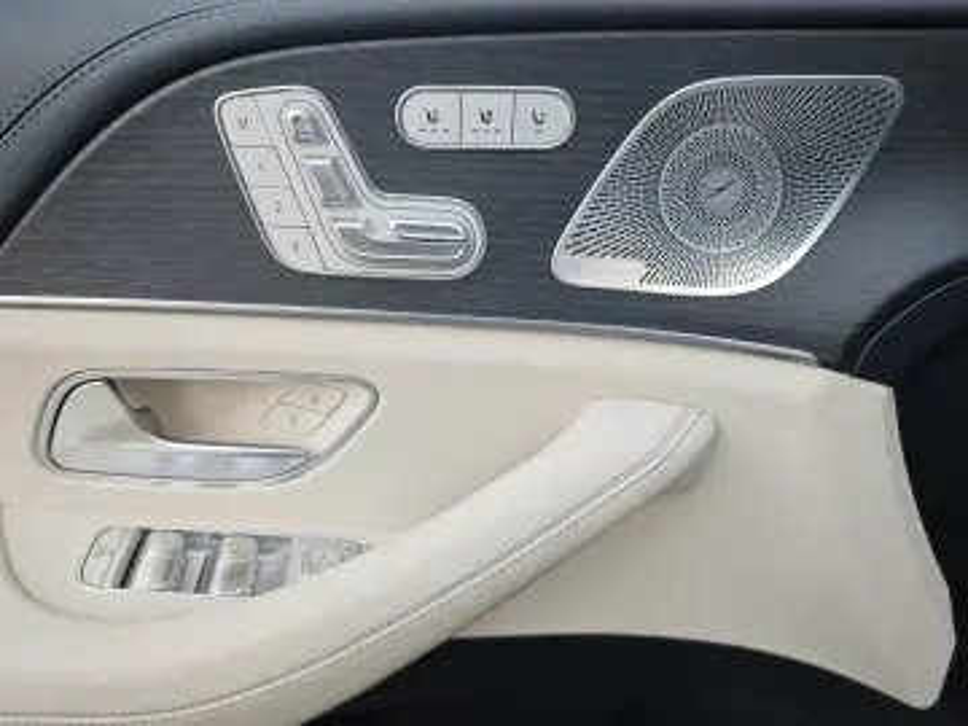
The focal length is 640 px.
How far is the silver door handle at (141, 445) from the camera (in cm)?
39.0
